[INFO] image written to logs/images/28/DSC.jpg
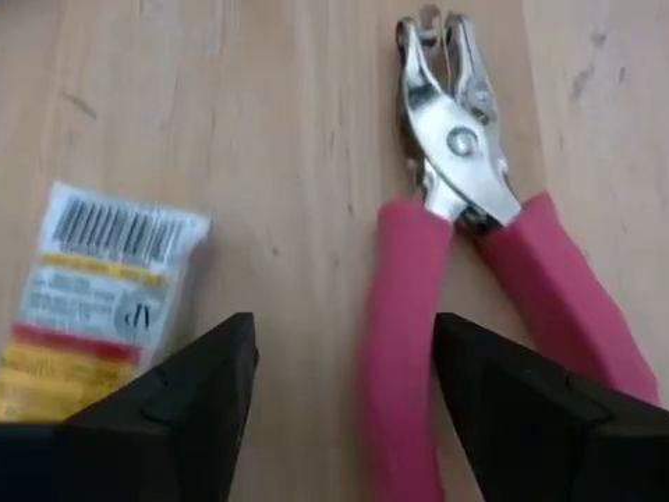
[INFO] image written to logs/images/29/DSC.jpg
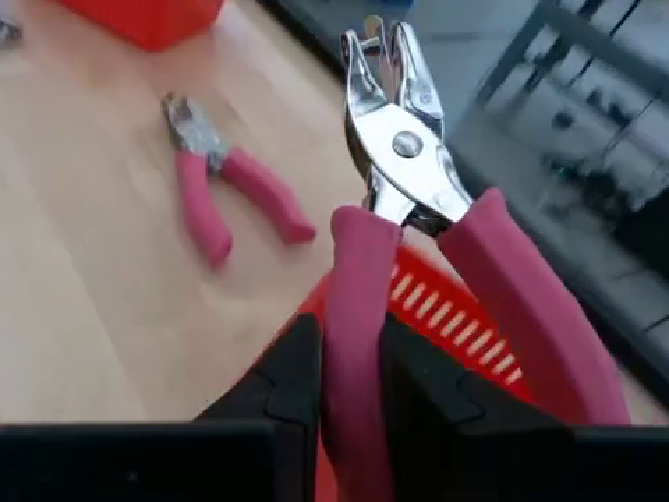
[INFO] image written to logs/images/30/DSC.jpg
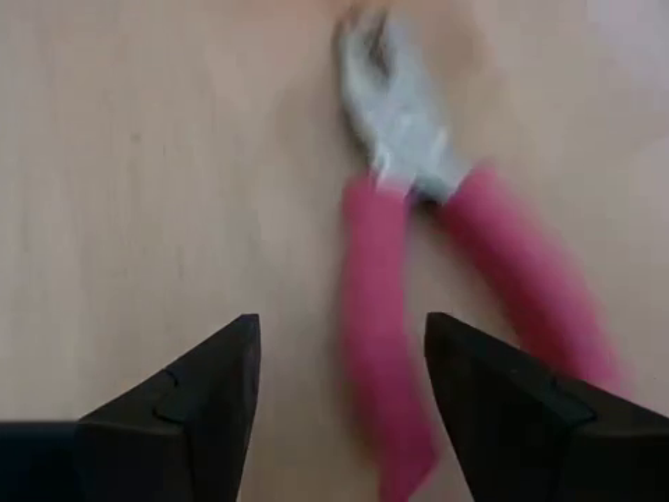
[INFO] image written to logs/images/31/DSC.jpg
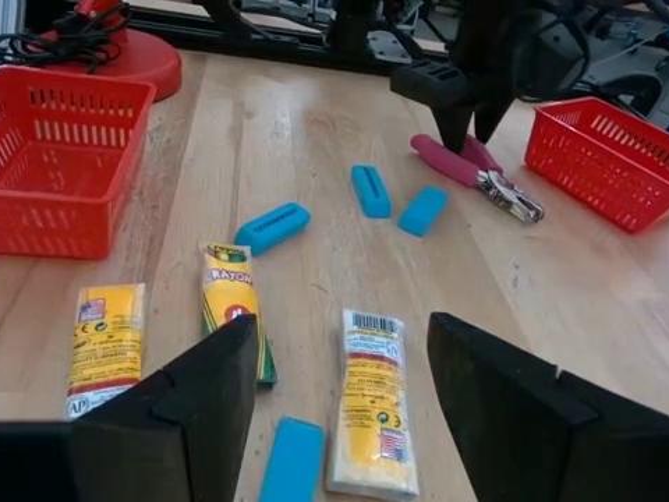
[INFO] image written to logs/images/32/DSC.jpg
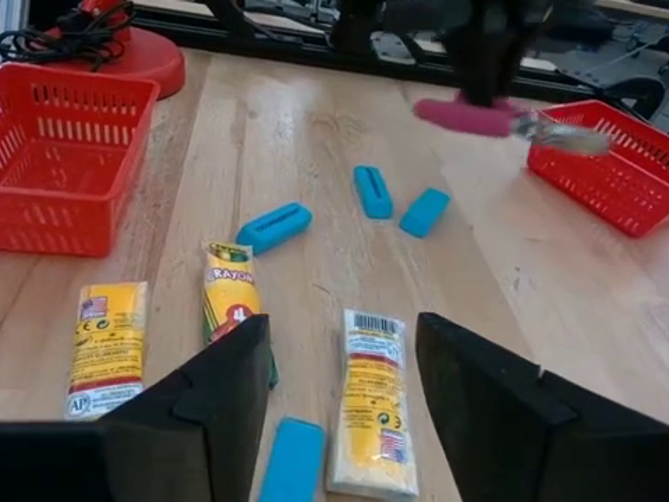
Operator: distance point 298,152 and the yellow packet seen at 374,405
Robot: 260 mm
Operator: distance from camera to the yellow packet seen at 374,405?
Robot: 217 mm
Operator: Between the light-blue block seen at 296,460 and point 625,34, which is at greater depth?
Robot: Point 625,34
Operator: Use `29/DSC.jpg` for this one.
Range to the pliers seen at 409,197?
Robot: 108 mm
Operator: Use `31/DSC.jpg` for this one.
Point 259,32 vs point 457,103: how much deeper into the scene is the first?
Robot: 176 mm
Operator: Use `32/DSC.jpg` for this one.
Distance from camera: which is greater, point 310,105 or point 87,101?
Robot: Point 310,105
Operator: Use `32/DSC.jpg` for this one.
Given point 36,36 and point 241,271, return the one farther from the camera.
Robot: Point 36,36
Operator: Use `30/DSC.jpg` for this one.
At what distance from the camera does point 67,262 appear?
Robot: 115 mm
